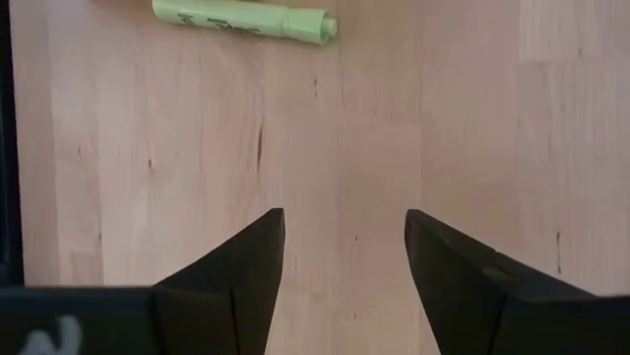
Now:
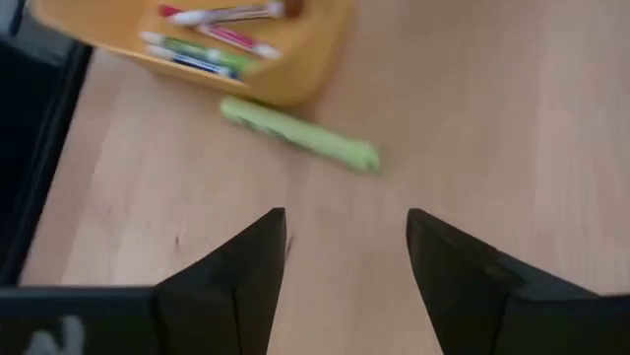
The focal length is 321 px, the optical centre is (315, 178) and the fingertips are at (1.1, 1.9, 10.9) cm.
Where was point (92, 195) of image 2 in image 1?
[58, 138]
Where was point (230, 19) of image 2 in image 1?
out of view
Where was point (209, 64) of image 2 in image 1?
out of view
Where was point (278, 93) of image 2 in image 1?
out of view
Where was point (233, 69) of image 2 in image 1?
out of view
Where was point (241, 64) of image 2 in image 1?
out of view
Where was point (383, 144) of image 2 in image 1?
[338, 8]
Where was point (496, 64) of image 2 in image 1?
out of view
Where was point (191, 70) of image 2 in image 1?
out of view
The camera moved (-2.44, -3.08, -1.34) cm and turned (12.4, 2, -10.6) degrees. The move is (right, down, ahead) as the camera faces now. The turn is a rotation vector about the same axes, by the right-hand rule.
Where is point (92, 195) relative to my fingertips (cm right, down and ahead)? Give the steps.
Same point in image 1: (58, 138)
Lens distortion: small
With the camera's turn undone = (58, 138) rotated by (-12.4, -2, 10.6) degrees = (50, 159)
Disparity in x = 50 - 92 = -42 px
Pixels from centre = 50 - 315 = -265 px
Depth = (focal length × move right - pixels from centre × move ahead) / disparity = (321 × (-2.44) - (-265) × (-1.34)) / (-42) = (-783.24 - 355.1) / (-42) = -1138.34 / (-42) = 27.1 cm
Right of the camera ≈ -19.2 cm
Down from the camera ≈ 1.5 cm
Offset = (right, down, depth) - fingertips = (-19.2, 1.5, 27.1) - (1.1, 1.9, 10.9) = (-20.3, -0.4, 16.2) cm
Is that point where the fingertips would close? no
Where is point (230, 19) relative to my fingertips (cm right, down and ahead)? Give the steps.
Same point in image 1: out of view, so can't triangulate
Estimated depth ≈ 26.0 cm
Right of the camera ≈ -7.0 cm
Down from the camera ≈ -13.0 cm
Offset = (right, down, depth) - fingertips = (-7.0, -13.0, 26.0) - (1.1, 1.9, 10.9) = (-8.1, -14.9, 15.1) cm
Is that point where the fingertips would close? no
